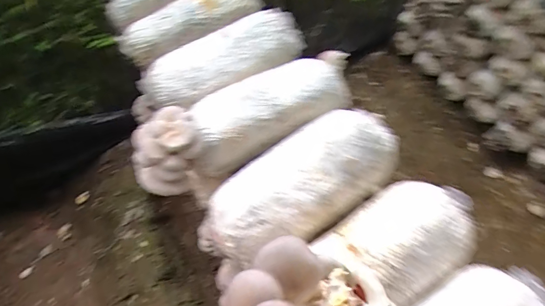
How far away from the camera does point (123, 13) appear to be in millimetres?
945

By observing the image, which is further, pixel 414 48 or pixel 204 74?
pixel 414 48

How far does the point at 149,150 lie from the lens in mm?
616

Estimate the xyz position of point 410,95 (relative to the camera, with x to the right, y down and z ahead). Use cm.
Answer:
(68.8, -28.3, 175.7)

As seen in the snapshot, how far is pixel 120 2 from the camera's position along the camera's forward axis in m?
0.898

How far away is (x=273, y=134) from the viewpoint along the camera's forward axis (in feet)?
2.176

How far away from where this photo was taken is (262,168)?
0.605 metres

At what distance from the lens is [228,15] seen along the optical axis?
2.700ft

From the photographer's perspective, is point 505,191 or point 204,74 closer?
point 204,74

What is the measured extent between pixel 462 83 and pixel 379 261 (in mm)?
1493

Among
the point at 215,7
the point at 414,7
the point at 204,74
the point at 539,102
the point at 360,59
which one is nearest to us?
the point at 204,74

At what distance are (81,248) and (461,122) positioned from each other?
173.9 cm

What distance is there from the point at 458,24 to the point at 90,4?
1.443 m

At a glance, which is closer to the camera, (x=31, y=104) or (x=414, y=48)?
(x=31, y=104)

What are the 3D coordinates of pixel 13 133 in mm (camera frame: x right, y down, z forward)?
(-1018, -75, 1391)

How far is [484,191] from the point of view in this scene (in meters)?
1.520

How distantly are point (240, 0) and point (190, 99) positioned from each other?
329 millimetres

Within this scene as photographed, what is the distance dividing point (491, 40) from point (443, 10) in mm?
234

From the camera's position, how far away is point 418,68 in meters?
1.867

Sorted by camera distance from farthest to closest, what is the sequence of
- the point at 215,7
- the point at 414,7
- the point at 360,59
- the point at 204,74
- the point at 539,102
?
the point at 360,59
the point at 414,7
the point at 539,102
the point at 215,7
the point at 204,74

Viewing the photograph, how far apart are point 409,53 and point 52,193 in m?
1.929

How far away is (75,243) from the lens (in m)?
1.416

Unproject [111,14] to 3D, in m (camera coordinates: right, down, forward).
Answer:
(-0.480, -0.414, 1.054)
